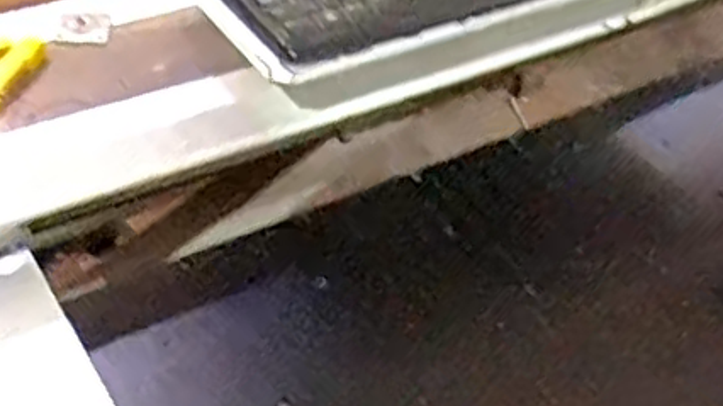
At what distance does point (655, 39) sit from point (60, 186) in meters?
1.215

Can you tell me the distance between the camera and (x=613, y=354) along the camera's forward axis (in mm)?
937

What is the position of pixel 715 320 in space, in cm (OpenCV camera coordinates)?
(33.0, 10.9, 90.6)

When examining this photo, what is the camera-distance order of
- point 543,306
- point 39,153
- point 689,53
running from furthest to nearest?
point 689,53 > point 543,306 > point 39,153

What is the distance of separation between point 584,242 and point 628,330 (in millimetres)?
94

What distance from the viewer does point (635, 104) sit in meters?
1.062

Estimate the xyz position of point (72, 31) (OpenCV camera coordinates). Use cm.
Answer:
(-26.1, -15.4, 84.6)

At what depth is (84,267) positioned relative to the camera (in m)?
1.096

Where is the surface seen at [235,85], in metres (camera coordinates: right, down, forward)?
(-0.112, -0.103, 0.832)

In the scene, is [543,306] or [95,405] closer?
[95,405]

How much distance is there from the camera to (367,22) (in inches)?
27.80

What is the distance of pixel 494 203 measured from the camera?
950mm

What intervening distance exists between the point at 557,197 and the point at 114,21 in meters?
0.461

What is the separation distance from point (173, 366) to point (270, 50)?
248 mm

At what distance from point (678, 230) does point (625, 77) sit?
0.911 metres

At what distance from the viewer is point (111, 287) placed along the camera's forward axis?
108.1 cm

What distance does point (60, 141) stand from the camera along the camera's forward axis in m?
0.742

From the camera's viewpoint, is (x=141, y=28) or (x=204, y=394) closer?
(x=204, y=394)

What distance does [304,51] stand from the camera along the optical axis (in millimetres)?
676

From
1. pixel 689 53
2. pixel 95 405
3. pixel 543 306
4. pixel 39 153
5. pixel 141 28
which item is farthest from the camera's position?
pixel 689 53

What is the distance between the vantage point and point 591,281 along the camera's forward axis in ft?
3.103

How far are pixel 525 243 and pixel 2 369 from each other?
50.8 centimetres
